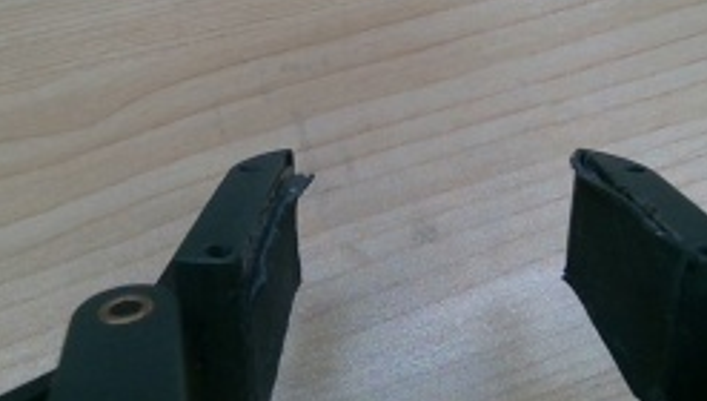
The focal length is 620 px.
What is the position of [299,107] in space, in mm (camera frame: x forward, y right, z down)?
(158, -14, -24)

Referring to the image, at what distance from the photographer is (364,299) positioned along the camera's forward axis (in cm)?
13.6

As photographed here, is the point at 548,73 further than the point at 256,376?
Yes

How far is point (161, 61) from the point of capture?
167 millimetres

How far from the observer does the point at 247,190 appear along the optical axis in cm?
8.8

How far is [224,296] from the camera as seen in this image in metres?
0.072

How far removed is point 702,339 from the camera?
0.073 meters

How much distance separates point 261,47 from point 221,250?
104mm

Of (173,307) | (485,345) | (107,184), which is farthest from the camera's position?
(107,184)

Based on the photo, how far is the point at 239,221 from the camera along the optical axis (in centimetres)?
8.0

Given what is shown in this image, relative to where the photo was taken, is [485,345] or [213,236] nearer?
[213,236]

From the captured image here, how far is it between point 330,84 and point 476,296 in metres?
0.066

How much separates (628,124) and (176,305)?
12.5cm

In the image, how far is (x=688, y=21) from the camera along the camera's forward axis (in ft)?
0.544

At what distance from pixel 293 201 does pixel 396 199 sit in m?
0.055

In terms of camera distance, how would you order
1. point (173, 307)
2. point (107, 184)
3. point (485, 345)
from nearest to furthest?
point (173, 307) → point (485, 345) → point (107, 184)

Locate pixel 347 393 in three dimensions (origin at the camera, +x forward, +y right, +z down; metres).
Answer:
(0.128, -0.001, 0.039)

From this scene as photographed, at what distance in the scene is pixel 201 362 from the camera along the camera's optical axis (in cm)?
7.5

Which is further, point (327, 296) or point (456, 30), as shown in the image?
point (456, 30)

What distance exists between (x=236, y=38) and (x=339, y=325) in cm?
8.4

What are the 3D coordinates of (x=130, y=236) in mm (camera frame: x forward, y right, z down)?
(145, -51, 8)

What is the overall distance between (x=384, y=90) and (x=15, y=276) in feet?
0.318

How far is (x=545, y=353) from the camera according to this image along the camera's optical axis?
12.9 cm
